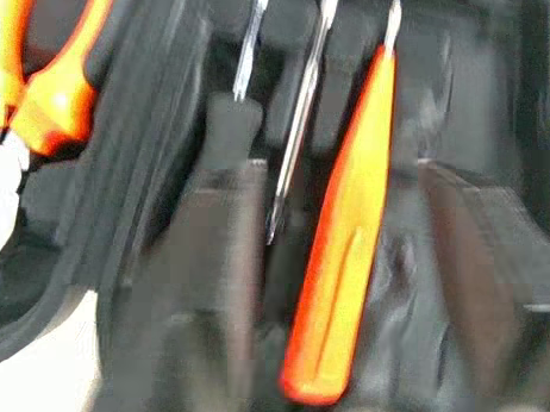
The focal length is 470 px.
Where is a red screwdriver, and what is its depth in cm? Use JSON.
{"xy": [345, 220], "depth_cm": 13.7}
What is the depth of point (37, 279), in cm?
13.5
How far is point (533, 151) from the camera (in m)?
0.157
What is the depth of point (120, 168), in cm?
13.6
